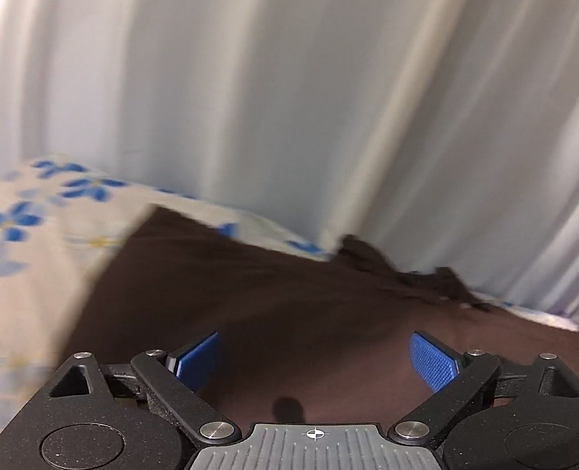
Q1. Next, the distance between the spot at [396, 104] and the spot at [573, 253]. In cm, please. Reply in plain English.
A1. The direct distance between the spot at [396, 104] and the spot at [573, 253] works out to 50.2 cm.

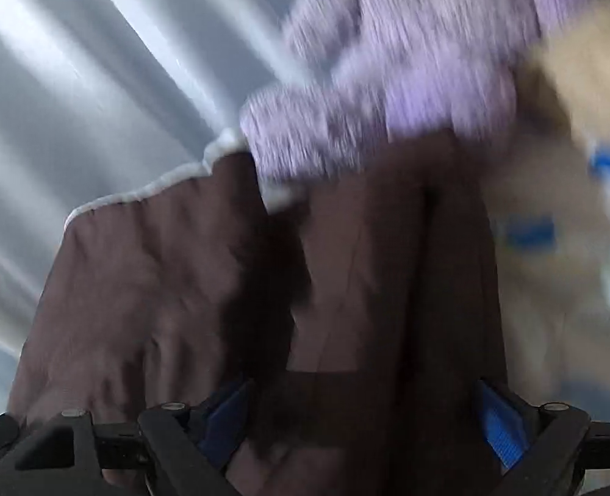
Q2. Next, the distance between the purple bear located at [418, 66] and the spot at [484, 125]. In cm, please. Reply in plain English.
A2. The direct distance between the purple bear located at [418, 66] and the spot at [484, 125] works out to 7.7 cm.

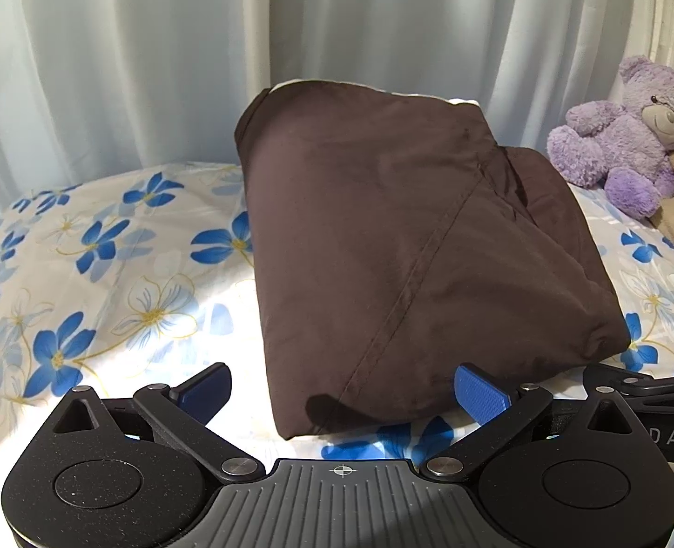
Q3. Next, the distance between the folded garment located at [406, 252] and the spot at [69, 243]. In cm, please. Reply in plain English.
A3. The direct distance between the folded garment located at [406, 252] and the spot at [69, 243] works out to 43.6 cm.

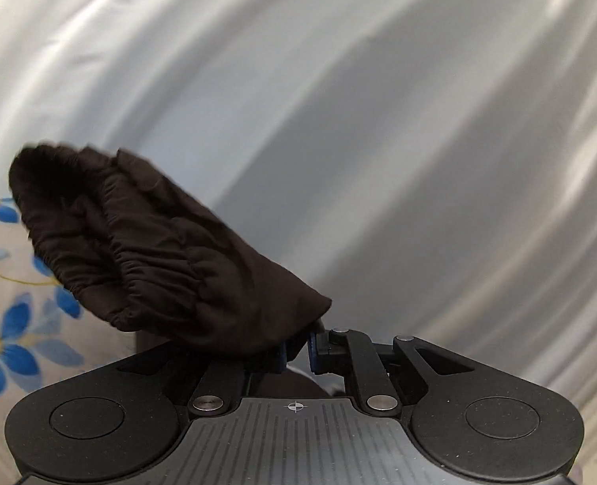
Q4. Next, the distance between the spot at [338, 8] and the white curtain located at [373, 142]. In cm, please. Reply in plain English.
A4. The direct distance between the spot at [338, 8] and the white curtain located at [373, 142] works out to 21.5 cm.

